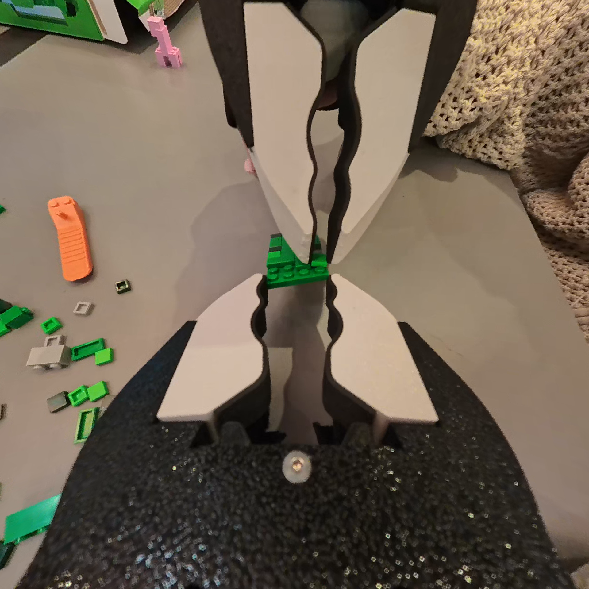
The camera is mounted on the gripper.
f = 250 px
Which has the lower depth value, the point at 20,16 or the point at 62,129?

The point at 62,129.

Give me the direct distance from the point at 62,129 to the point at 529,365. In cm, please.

43.7 centimetres.

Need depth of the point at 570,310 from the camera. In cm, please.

18.9 centimetres.

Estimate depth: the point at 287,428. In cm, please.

13.7 centimetres.

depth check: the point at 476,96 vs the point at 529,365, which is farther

The point at 476,96.

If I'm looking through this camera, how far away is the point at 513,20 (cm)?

18.8 centimetres.

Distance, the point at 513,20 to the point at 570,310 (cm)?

22.5 centimetres.

